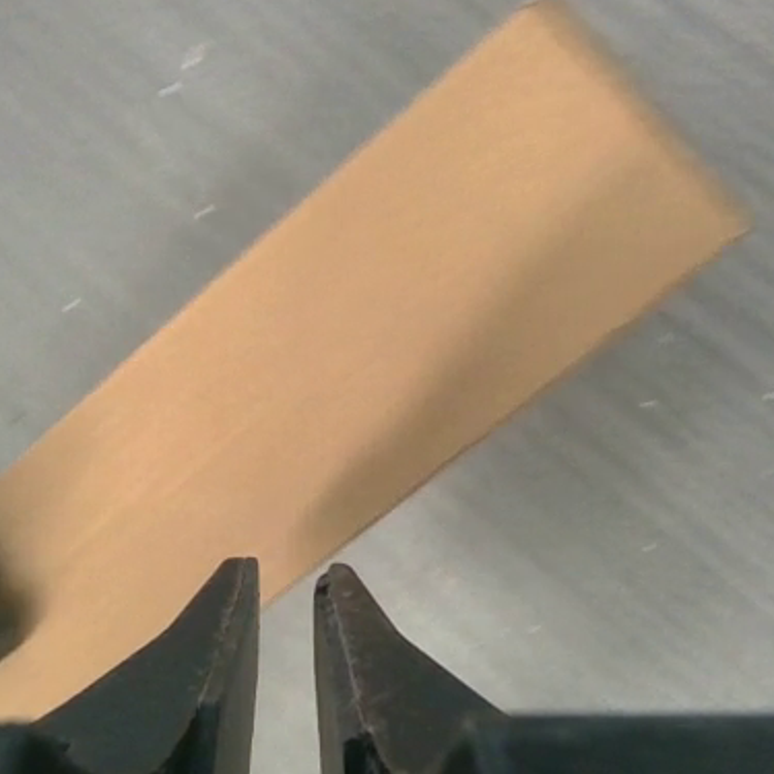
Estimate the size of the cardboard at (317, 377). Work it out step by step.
Real size ≈ 16.4 cm
Endpoints: (25, 617), (648, 107)
Size in pixels = sqrt((648 - 25)^2 + (617 - 107)^2) = 805 px
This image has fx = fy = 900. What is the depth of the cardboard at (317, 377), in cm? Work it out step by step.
Distance from the camera = focal length * real size / size in pixels = 900 * 16.4 / 805 = 18.3 cm
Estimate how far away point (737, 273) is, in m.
0.325
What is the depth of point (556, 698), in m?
0.347
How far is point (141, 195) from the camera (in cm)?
38.7
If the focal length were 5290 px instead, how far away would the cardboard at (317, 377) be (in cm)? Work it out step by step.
Distance from the camera = focal length * real size / size in pixels = 5290 * 16.4 / 805 = 107.8 cm
